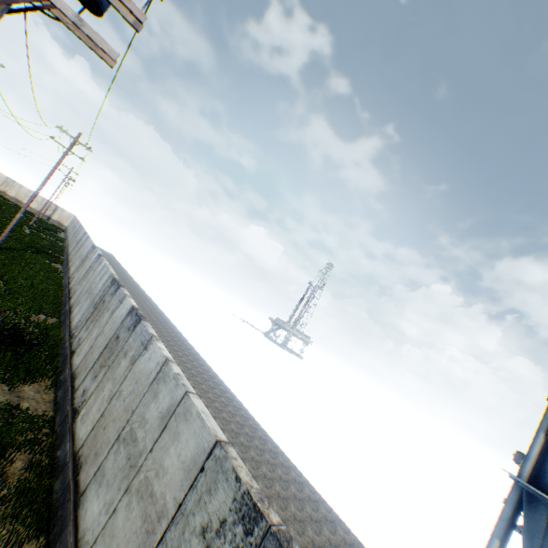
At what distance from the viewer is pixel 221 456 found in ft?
11.7

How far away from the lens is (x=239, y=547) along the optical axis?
2.82m

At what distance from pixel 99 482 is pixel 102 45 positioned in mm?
6772

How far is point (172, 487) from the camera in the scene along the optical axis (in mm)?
3836

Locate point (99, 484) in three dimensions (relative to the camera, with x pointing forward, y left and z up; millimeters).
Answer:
(5070, 3025, -3647)

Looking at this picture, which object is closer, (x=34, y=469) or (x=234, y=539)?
(x=234, y=539)

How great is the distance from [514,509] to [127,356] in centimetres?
2104

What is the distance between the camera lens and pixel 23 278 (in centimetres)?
1773

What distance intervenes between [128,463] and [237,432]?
1071 centimetres

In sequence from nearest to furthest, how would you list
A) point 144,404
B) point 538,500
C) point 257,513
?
point 257,513, point 144,404, point 538,500

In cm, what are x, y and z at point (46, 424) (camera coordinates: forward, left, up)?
(778, 601, -399)

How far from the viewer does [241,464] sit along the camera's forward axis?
3.50m

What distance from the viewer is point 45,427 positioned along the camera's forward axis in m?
7.79

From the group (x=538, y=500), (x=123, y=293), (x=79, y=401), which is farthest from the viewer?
(x=538, y=500)

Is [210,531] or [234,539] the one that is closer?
[234,539]

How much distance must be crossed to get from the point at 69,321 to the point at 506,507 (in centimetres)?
2222

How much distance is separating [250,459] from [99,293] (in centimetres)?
948

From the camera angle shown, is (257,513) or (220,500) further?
(220,500)

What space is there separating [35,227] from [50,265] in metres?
21.9

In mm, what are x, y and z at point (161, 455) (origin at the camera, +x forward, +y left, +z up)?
(4329, 1657, -2683)

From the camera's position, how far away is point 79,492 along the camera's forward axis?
5.37 metres

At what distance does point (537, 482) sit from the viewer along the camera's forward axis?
13754mm

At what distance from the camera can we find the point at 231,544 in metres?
2.89
